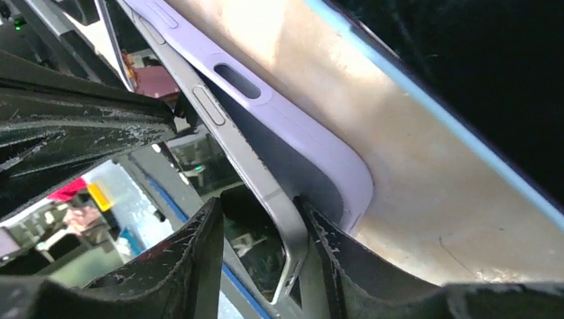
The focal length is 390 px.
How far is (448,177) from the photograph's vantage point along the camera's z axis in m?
0.092

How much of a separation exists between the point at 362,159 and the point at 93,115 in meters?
0.083

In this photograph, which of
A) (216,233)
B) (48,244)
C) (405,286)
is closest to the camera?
(405,286)

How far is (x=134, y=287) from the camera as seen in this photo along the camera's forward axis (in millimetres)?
67

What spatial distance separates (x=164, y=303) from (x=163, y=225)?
1.070ft

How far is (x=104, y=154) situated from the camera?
142 millimetres

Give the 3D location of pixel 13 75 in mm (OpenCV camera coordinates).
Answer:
(-78, -25, 110)

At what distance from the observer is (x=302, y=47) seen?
4.14 inches

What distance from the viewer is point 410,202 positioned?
107mm

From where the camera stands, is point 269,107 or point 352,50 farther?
point 269,107

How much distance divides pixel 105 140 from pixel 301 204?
0.071 metres

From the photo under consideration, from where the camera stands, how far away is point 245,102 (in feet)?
0.388

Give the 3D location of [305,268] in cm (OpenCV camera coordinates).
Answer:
(0.7, 3.3, 12.0)

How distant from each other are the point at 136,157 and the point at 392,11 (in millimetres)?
293

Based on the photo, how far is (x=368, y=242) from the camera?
0.441 ft

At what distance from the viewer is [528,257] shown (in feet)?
0.287

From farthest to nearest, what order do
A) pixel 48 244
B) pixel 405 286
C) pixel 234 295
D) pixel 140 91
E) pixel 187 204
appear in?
pixel 48 244 → pixel 234 295 → pixel 187 204 → pixel 140 91 → pixel 405 286

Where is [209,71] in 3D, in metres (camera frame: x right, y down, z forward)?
(-0.023, -0.028, 0.123)

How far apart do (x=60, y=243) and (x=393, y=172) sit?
3.690m

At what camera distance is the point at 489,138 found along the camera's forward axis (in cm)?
6.5

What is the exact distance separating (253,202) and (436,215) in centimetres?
5.5

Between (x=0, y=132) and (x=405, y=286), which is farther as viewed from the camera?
(x=0, y=132)

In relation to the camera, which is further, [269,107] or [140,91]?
[140,91]
